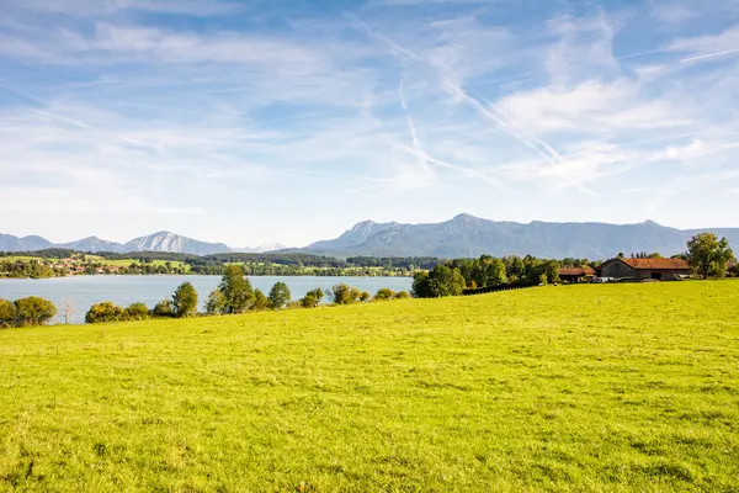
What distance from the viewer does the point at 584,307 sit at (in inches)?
1902

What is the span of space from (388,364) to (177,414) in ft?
32.1

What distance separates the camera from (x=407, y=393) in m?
16.5

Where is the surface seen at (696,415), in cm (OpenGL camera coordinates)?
(950, -492, -1339)

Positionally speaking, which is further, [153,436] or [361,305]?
[361,305]

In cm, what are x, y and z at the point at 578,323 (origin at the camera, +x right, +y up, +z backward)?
(1571, -579, -3469)

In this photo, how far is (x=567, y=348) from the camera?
79.6ft

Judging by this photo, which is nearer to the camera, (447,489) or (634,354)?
(447,489)

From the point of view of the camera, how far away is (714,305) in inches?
1738

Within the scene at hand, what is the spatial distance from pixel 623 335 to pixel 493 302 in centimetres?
3327

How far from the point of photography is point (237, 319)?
167 ft

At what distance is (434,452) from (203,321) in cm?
4508

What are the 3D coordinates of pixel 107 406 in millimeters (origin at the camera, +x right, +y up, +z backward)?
(-8793, -5358, -15484)

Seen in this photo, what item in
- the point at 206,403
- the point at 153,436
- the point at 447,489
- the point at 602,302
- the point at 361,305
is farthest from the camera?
the point at 361,305

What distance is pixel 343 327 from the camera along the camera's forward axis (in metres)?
37.8

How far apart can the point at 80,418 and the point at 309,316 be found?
38302mm

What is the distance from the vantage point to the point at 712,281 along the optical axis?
3137 inches

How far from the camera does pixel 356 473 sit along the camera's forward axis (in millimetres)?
10414

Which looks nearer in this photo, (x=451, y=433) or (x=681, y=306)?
(x=451, y=433)

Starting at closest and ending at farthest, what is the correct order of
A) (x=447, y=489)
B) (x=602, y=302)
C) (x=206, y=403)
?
1. (x=447, y=489)
2. (x=206, y=403)
3. (x=602, y=302)

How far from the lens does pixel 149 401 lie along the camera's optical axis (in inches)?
625

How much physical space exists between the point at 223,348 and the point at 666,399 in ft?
74.0

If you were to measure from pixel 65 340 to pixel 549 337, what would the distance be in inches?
1380
